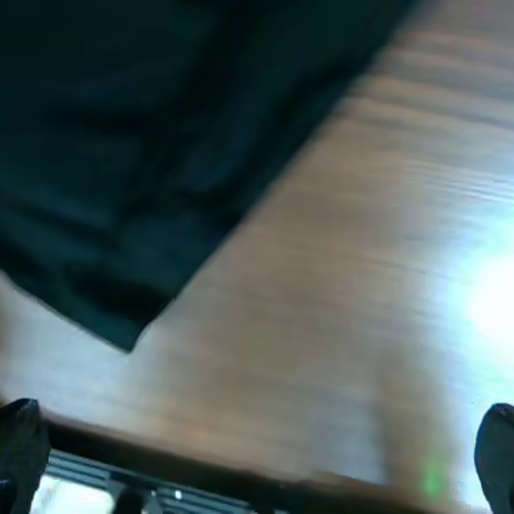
Query: What is the remaining forward travel for the fingers to reach the navy garment at [73, 130]?
Result: 5.9 in ahead.
Query: Where do I need to move, side to side and up and down, to be pointing at the navy garment at [73, 130]?
Result: That's 3.5 in left and 1.4 in up.
